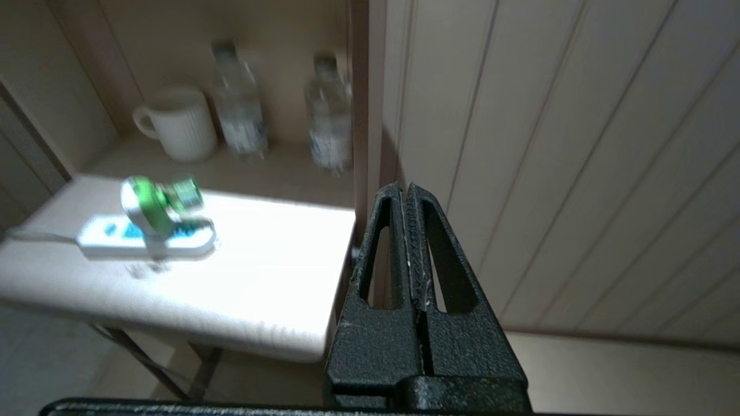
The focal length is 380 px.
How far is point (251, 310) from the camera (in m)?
0.425
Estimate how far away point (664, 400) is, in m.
0.990
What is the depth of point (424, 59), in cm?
55.0
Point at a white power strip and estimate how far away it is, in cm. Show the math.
Pixel: (108, 237)
Endpoints: (77, 236), (215, 236)
Apparent size = 215 − 77 = 138 px
Real size ≈ 18.3 cm
Depth = focal length × real size ÷ apparent size = 380 × 18.3 ÷ 138 = 50.4 cm
